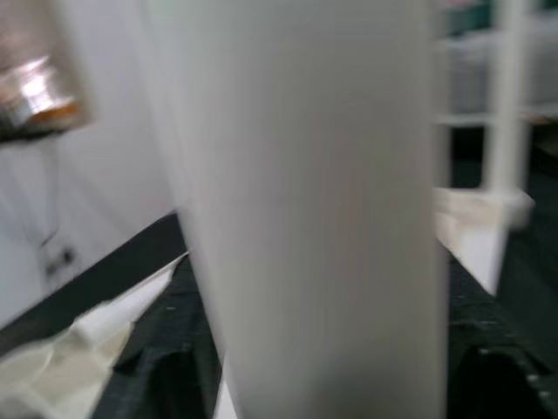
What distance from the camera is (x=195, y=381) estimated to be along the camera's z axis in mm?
63

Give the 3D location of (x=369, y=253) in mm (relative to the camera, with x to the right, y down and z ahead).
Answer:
(15, 8, 57)

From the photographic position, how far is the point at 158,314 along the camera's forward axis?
2.64 inches

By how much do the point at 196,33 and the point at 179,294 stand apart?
48 millimetres

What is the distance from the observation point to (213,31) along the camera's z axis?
50 millimetres

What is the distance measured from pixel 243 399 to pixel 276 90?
5.3 cm

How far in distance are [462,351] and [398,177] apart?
3.2cm

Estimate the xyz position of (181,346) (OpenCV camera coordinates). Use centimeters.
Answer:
(-1.7, 2.4, 6.1)

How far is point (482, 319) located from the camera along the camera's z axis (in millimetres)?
63

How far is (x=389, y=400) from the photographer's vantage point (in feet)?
0.198

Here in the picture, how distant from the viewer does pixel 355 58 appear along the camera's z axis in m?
0.048

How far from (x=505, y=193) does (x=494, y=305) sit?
0.446 meters

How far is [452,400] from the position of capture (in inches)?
2.51

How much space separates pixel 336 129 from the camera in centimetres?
5.1

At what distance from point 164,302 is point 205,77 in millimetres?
44

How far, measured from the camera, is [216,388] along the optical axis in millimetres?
70

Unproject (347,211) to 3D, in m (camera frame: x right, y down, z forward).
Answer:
(0.011, 0.001, 0.055)
